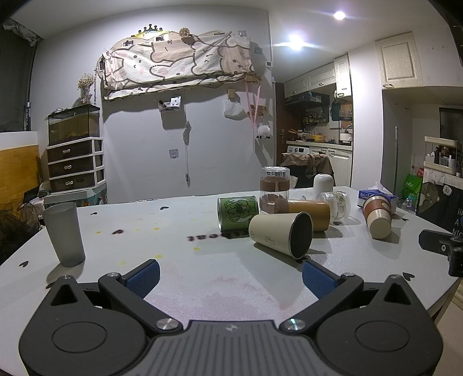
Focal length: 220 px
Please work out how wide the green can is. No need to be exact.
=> 86 mm
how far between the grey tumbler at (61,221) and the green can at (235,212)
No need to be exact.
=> 346 mm
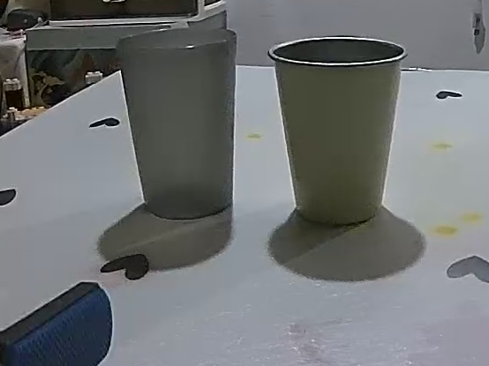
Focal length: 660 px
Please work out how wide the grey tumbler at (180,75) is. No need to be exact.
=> 65 mm
